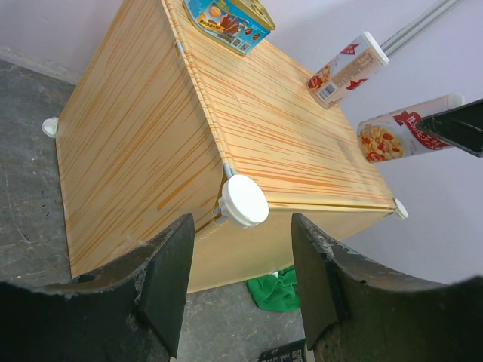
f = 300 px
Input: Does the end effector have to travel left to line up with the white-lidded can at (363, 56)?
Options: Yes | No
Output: No
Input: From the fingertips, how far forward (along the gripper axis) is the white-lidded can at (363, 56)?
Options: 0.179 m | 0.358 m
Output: 0.358 m
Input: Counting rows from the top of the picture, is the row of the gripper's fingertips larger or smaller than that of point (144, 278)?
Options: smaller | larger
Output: smaller
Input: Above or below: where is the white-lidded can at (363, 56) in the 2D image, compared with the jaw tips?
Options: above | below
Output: above
